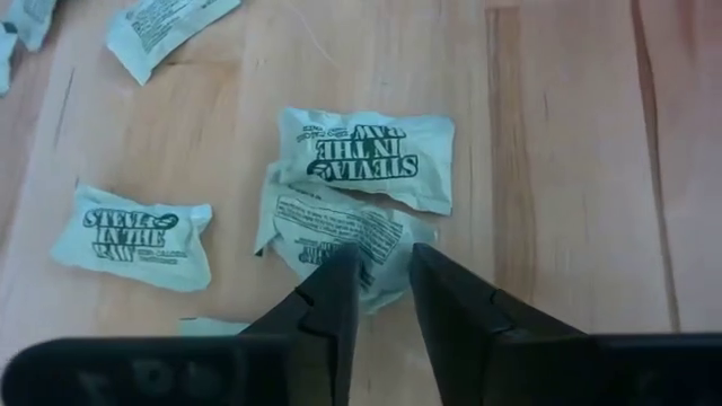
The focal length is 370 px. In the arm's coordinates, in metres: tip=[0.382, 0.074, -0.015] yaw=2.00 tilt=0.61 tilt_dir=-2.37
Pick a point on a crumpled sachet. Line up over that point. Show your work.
Crumpled sachet: at (340, 230)
Where the gripper would land: (393, 264)
Offset right in the image ≈ -0.015 m
Offset up in the image ≈ 0.009 m
Image right, in the arm's axes = (cos(yaw), sin(yaw)) = (cos(2.00), sin(2.00)) = (-0.416, 0.909)
Image up, in the arm's axes = (-sin(yaw), cos(yaw)) = (-0.909, -0.416)
Move = offset right × image right + offset up × image up = -0.015 × (-0.416, 0.909) + 0.009 × (-0.909, -0.416) = (-0.002, -0.017) m
Target = tip + move = (0.382, 0.074) + (-0.002, -0.017) = (0.380, 0.057) m
Length of the move = √((-0.002)² + (-0.017)²) = 0.017 m
Lined up already (within 0.02 m)? 0.017 < 0.02, so yes
